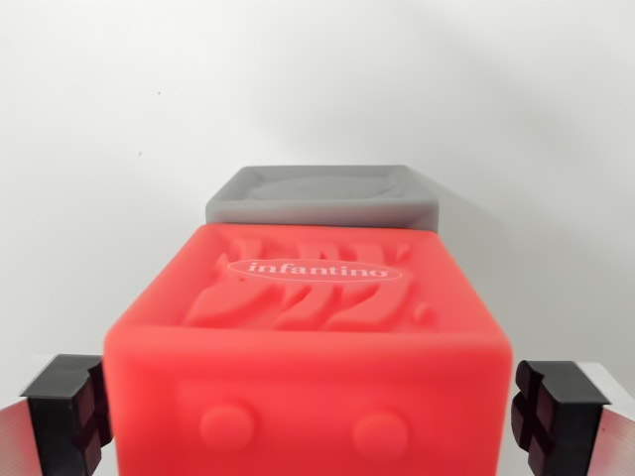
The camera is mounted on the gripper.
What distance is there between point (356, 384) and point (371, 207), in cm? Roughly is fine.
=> 6
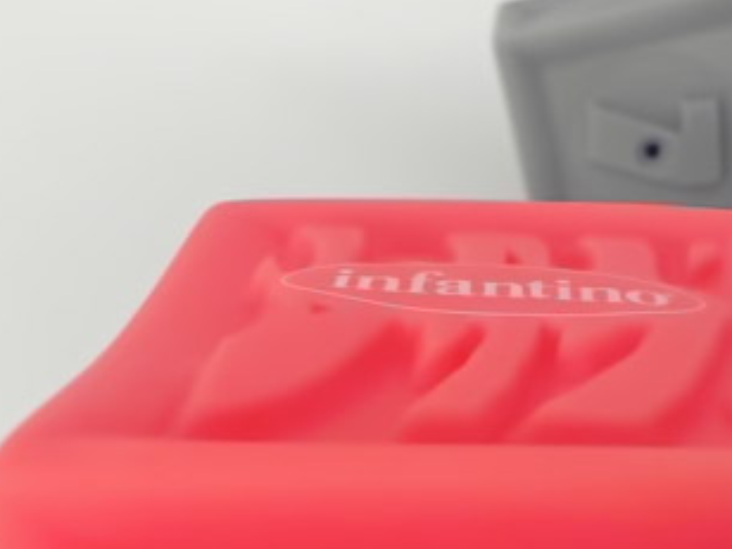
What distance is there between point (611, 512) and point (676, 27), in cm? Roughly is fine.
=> 17
